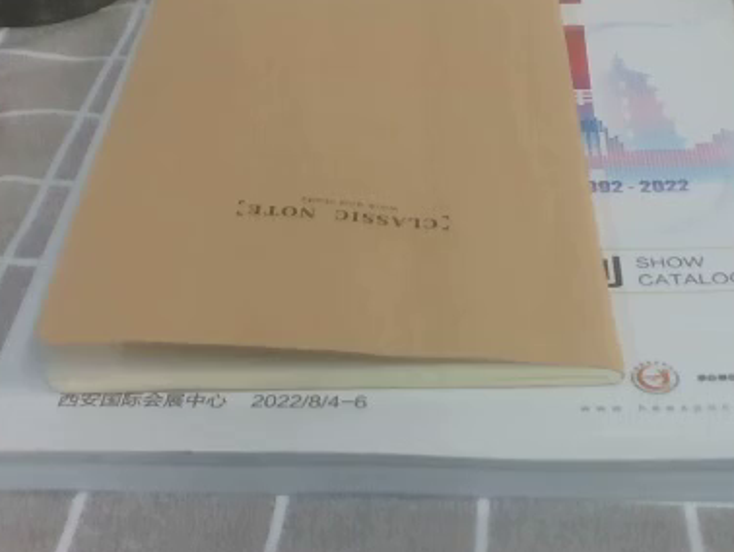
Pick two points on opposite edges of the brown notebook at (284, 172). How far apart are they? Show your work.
True span ≈ 14.1 cm
Edges: (90, 175), (585, 169)
Span in the image = √((585 - 90)² + (175 - 169)²) = 495 px
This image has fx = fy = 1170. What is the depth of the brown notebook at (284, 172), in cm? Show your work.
Distance from the camera = focal length · true span / span in the image = 1170 · 14.1 / 495 = 33.3 cm
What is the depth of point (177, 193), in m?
0.322
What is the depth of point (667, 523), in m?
0.271
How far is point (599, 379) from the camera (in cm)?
28.5
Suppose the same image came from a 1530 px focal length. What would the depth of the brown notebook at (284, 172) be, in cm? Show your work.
Distance from the camera = focal length · true span / span in the image = 1530 · 14.1 / 495 = 43.6 cm
